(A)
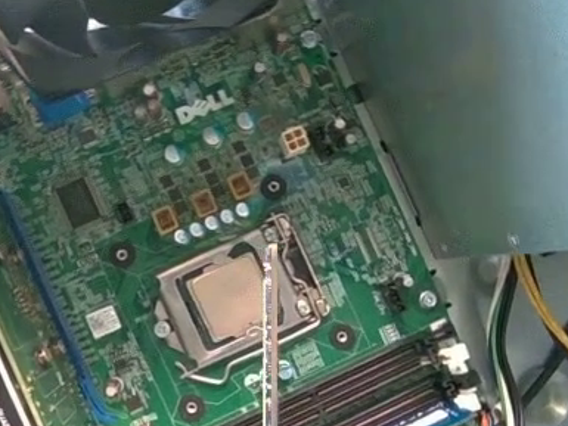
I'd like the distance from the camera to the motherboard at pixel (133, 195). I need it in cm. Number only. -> 25.9
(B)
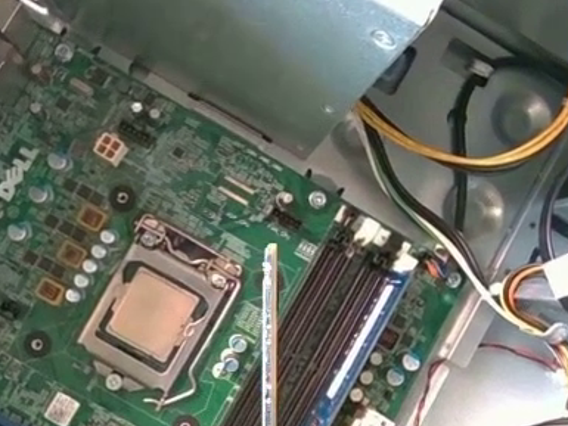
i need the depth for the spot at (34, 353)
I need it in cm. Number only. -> 24.6
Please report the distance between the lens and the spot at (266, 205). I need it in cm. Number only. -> 26.8
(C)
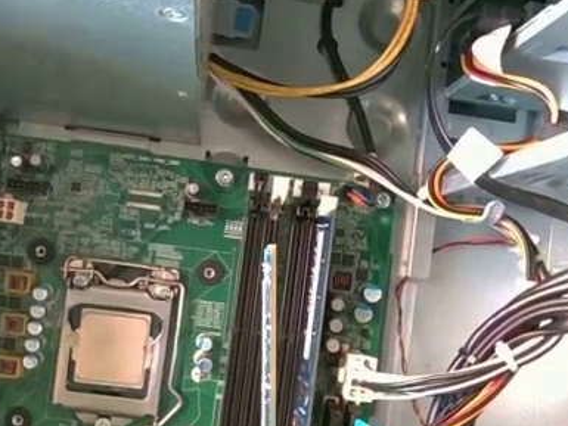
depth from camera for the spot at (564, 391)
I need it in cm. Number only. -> 30.0
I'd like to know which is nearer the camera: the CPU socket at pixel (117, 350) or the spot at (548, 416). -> CPU socket at pixel (117, 350)
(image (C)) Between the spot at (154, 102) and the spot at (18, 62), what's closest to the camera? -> spot at (18, 62)
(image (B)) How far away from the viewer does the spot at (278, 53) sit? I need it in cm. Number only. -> 18.6
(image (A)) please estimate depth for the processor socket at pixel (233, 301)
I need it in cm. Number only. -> 25.5
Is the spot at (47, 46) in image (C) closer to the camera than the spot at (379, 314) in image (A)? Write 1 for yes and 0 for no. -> 1
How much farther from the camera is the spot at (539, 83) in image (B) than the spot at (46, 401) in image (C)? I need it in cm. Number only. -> 6.1
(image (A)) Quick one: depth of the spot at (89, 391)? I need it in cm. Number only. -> 23.5
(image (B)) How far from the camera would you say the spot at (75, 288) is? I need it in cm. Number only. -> 25.1
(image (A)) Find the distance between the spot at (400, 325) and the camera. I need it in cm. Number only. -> 27.0
